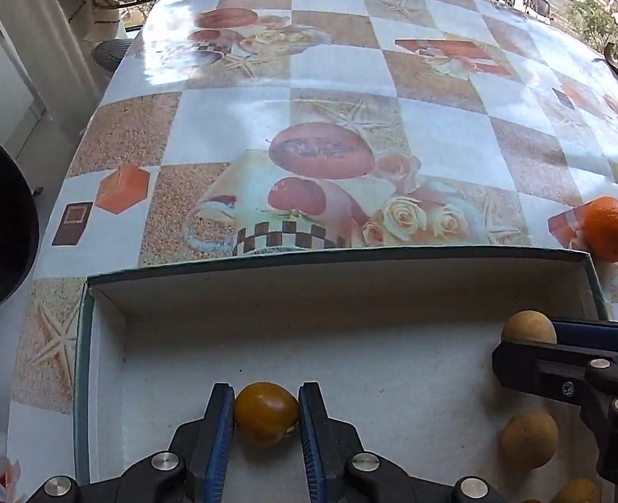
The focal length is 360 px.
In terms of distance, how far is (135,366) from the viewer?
123 mm

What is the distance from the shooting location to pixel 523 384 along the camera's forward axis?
115 millimetres

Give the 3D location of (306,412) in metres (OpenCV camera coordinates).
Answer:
(0.000, 0.048, 0.099)

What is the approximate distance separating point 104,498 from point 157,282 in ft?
0.234

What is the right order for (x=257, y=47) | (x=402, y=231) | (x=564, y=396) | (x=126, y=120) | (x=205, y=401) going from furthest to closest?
(x=257, y=47) > (x=126, y=120) > (x=402, y=231) > (x=205, y=401) > (x=564, y=396)

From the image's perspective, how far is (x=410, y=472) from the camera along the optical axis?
112mm

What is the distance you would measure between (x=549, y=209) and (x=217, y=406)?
0.682 feet

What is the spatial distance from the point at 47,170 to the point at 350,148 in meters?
1.065

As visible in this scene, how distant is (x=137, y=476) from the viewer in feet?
0.205

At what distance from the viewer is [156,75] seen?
0.685ft

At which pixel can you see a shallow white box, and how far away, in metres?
(339, 289), 0.131 metres

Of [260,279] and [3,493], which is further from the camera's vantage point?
[3,493]

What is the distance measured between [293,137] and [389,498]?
0.168m

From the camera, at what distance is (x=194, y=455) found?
7.4cm

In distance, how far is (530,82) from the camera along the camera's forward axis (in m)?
0.247

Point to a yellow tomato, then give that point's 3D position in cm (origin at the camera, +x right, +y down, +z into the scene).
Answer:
[267,413], at (-1.3, 5.2, 10.5)

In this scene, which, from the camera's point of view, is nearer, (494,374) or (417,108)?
(494,374)

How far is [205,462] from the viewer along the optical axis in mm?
72

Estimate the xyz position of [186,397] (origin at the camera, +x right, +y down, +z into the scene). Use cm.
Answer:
(-4.6, 5.4, 12.0)
